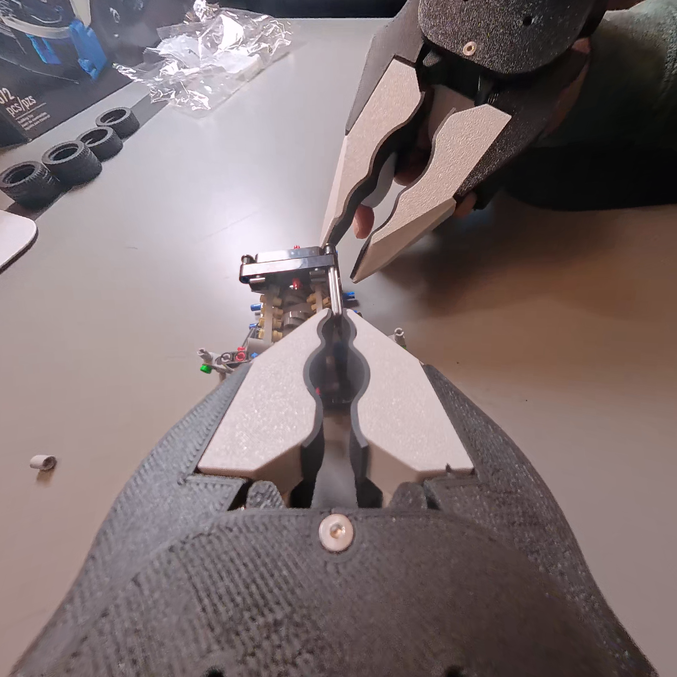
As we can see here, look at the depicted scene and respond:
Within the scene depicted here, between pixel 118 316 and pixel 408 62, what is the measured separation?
242 mm

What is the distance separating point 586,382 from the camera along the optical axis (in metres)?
0.158

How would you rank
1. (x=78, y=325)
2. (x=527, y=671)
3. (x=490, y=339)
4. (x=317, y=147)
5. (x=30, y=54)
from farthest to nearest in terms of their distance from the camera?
(x=30, y=54) → (x=317, y=147) → (x=78, y=325) → (x=490, y=339) → (x=527, y=671)

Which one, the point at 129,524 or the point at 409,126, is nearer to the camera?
the point at 129,524

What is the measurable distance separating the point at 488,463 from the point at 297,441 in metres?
0.045

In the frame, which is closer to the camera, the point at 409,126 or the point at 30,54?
the point at 409,126

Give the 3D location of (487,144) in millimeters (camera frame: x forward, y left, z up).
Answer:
(132, -69, 90)

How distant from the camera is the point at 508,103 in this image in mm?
129

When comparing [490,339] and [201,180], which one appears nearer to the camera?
[490,339]

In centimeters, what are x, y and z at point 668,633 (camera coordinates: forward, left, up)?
(11.1, -12.9, -11.5)

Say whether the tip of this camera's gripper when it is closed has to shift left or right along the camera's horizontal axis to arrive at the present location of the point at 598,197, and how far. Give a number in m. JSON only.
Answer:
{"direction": "right", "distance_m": 0.193}

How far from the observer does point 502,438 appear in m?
0.072

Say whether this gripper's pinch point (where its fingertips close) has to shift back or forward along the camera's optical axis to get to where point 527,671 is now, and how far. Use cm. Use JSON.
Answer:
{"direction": "back", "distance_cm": 11.6}

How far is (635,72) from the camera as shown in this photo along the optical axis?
17.0 centimetres

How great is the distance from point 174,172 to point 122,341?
0.198 meters

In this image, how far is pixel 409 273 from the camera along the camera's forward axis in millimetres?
205

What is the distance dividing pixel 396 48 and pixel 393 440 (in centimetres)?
18.5

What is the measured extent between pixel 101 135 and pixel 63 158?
0.055m

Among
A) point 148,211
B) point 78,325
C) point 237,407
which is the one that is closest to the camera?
point 237,407

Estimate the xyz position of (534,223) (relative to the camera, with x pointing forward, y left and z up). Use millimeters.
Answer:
(217, -149, 88)

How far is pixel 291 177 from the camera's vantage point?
0.892ft

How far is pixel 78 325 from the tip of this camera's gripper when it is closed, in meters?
0.200

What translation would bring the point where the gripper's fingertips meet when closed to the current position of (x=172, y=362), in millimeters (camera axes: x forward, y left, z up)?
(36, 110, -30)

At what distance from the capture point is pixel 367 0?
44.2 centimetres

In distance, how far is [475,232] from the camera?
0.218 m

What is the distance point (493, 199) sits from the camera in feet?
0.763

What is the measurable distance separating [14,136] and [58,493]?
0.447 meters
